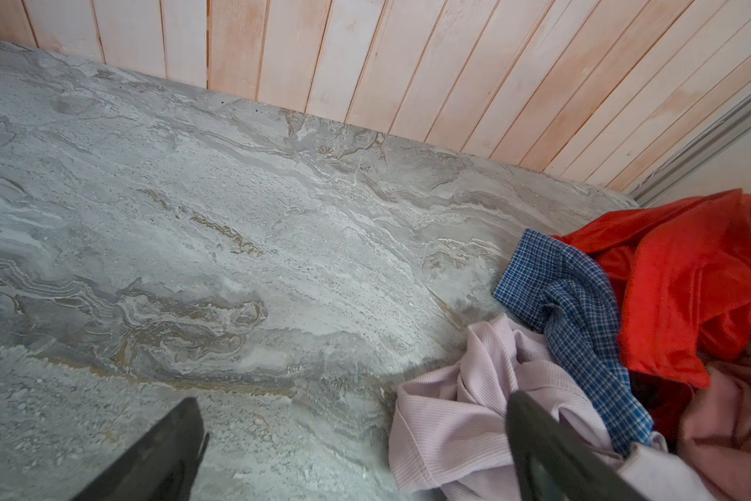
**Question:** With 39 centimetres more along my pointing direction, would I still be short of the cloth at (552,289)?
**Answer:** No.

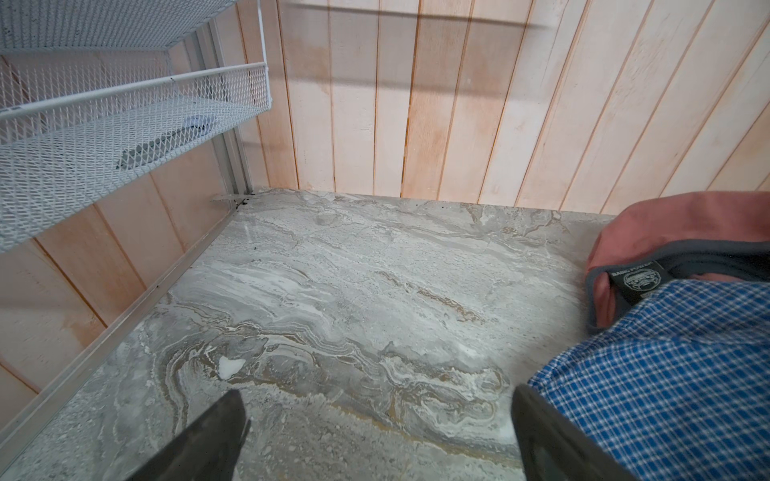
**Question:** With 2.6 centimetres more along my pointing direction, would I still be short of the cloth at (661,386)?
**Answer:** Yes.

